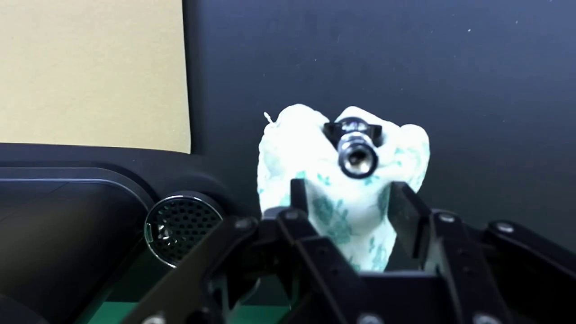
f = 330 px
**Question:** Give me the range from the camera to the surface at [313, 191].
A. 302mm B. 159mm C. 84mm D. 576mm
**Answer:** B. 159mm

**Question:** The surface at [316, 151] and the surface at [74, 68]: which one is nearer to the camera?
A. the surface at [74, 68] B. the surface at [316, 151]
**Answer:** B. the surface at [316, 151]

**Question:** Please verify whether the lens is less than 720mm from the surface at [82, 173].
A. Yes B. No
**Answer:** A. Yes

**Question:** How far back from the lens is the surface at [528, 138]?
A. 2312mm B. 1243mm C. 668mm D. 359mm
**Answer:** D. 359mm

